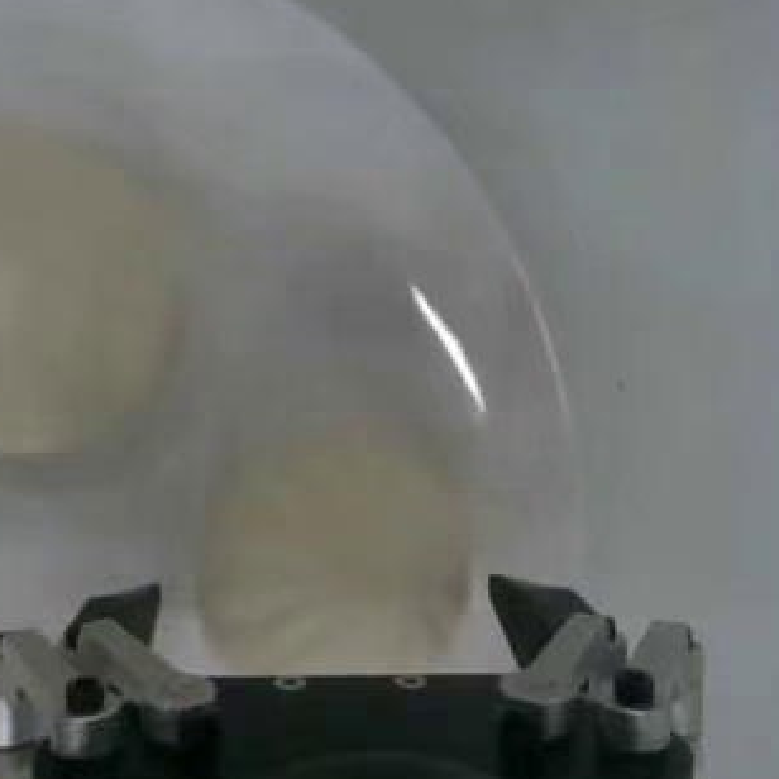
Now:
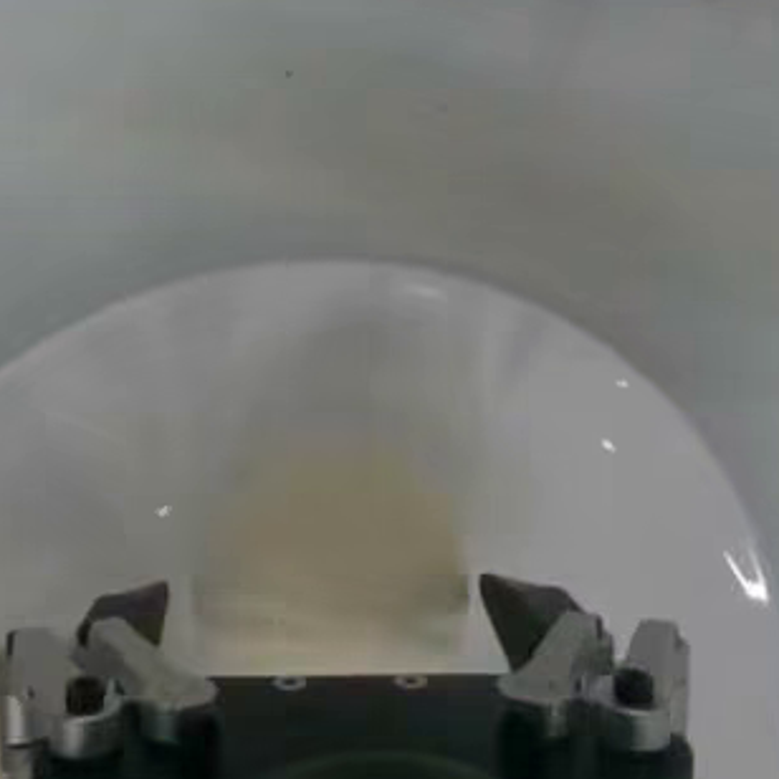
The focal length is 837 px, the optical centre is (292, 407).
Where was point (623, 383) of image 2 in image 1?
[347, 62]
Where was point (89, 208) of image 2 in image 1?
out of view
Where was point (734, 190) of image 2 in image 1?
out of view
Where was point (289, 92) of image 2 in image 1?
out of view
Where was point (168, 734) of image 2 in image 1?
on the gripper
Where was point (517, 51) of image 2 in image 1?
out of view
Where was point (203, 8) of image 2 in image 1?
out of view
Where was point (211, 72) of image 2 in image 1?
out of view
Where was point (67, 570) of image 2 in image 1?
out of view
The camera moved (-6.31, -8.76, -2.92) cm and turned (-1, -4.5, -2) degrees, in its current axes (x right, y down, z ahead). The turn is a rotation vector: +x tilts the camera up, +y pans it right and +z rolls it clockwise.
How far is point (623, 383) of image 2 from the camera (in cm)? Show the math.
Same point in image 1: (347, 62)
Lens distortion: small
With the camera's turn undone = (347, 62) rotated by (1, 4.5, 2) degrees = (427, 45)
Disparity in y = 45 - 383 = -338 px
Pixels from centre = 45 - 407 = -362 px
Depth = (focal length * move down - pixels from centre * move ahead) / disparity = (837 * (-8.76) - (-362) * (-2.92)) / (-338) = (-7332.12 - 1057.04) / (-338) = -8389.16 / (-338) = 24.8 cm
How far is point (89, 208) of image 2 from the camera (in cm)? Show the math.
Same point in image 1: out of view, so can't triangulate
Estimated depth ~ 23.6 cm
